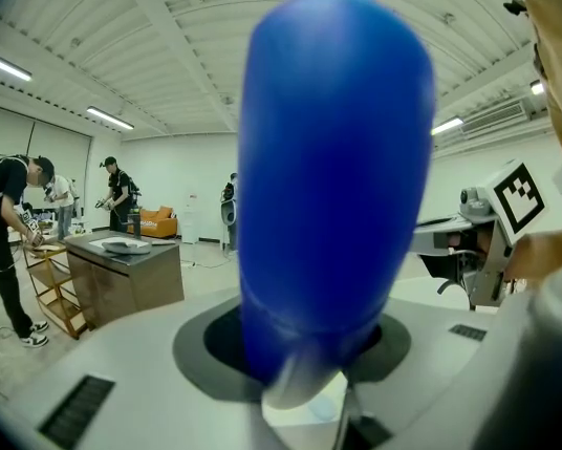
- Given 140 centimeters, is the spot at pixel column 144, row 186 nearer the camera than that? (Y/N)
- N
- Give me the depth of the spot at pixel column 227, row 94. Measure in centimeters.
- Estimated at 210.6 centimeters.
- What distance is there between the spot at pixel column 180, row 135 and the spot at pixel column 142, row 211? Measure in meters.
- 2.231 meters or so.
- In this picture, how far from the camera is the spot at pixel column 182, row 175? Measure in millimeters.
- About 3511 millimeters.
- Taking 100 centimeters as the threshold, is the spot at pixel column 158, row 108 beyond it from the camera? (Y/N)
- Y
